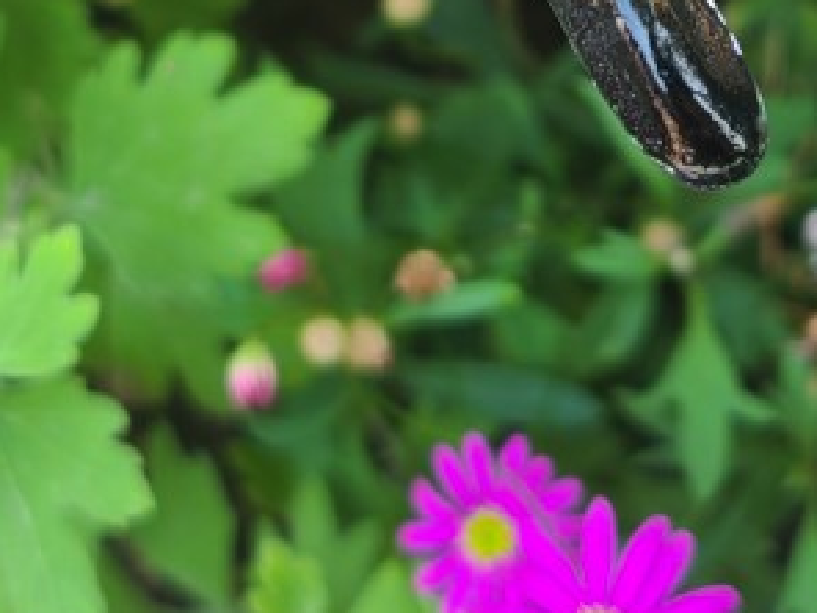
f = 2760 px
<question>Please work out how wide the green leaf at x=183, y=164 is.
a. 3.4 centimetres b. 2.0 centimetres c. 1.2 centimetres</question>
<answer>a</answer>
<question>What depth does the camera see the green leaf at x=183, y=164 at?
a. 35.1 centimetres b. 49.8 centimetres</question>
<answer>a</answer>
